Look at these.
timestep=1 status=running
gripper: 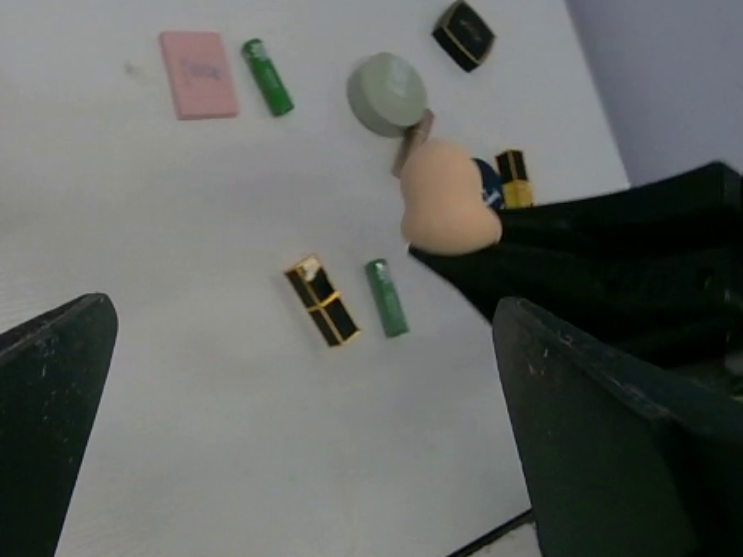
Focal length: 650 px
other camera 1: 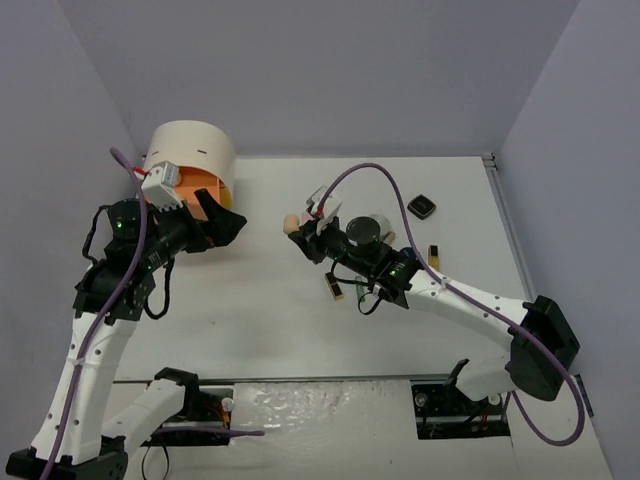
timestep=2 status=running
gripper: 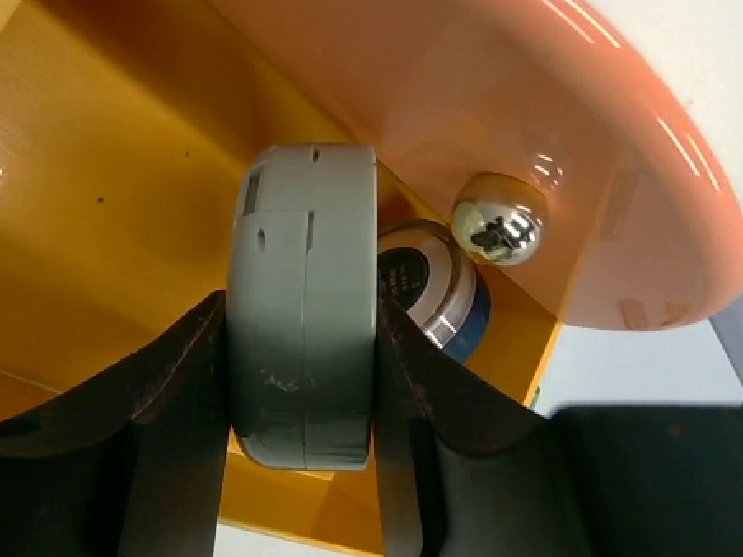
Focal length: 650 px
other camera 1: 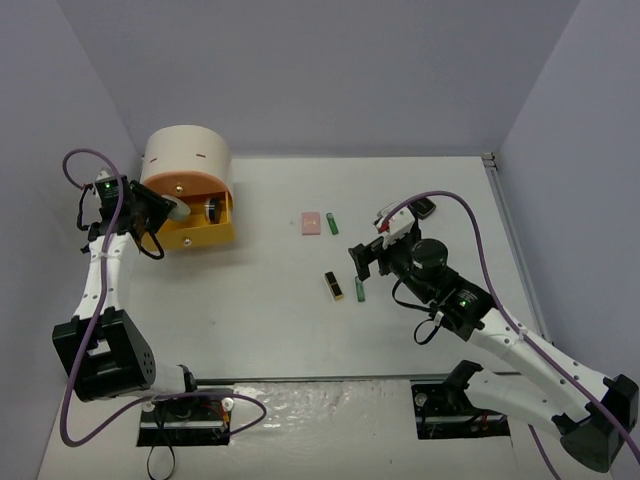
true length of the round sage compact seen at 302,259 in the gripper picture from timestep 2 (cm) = 7
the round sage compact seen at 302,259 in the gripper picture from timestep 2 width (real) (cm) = 3
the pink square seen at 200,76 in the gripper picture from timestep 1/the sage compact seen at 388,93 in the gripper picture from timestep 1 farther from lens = sage compact
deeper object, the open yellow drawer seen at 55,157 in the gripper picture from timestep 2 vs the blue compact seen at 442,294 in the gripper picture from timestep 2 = blue compact
